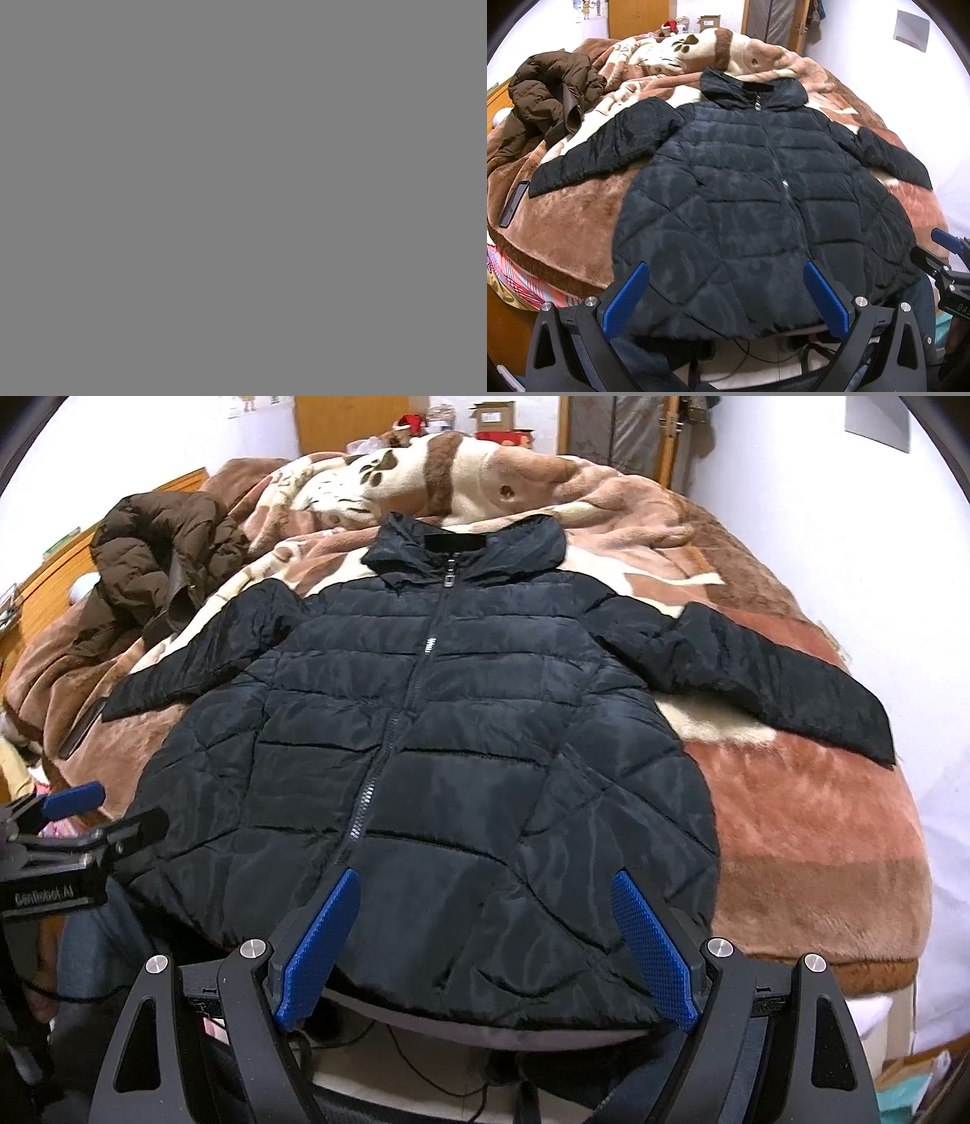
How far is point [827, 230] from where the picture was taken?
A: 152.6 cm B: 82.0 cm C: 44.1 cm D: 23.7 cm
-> D
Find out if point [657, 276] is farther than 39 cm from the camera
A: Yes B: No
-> B
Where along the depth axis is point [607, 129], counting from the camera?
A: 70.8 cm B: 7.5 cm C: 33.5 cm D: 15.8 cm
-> C
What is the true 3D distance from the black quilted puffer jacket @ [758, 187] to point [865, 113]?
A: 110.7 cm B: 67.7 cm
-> B
